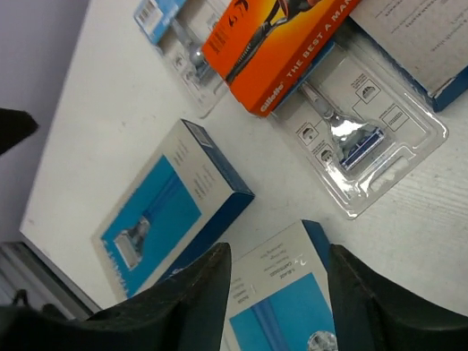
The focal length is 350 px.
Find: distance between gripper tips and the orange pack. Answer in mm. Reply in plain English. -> The gap between the jaw tips and the orange pack is about 214 mm.
